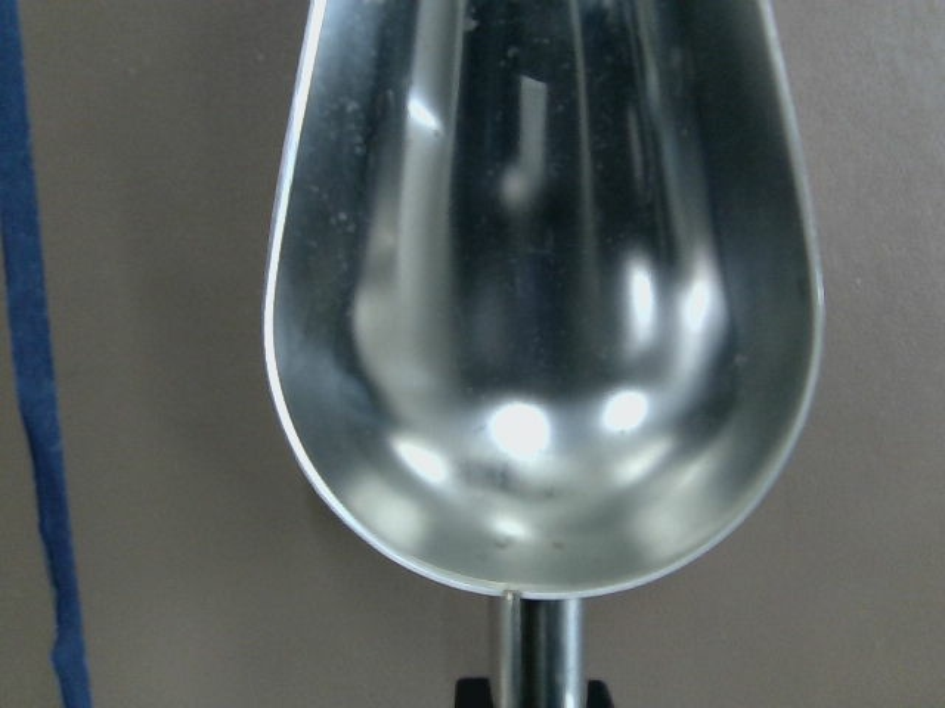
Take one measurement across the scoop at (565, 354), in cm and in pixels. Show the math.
True span ≈ 12.5 cm
Edges: (266, 354), (817, 354)
Span in the image = 817 - 266 = 551 px
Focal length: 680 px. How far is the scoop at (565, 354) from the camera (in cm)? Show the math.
Depth = focal length · true span / span in the image = 680 · 12.5 / 551 = 15.4 cm
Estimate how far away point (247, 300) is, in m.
0.167
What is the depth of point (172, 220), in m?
0.164
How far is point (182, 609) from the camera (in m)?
0.178
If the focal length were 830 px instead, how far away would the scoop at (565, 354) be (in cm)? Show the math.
Depth = focal length · true span / span in the image = 830 · 12.5 / 551 = 18.8 cm
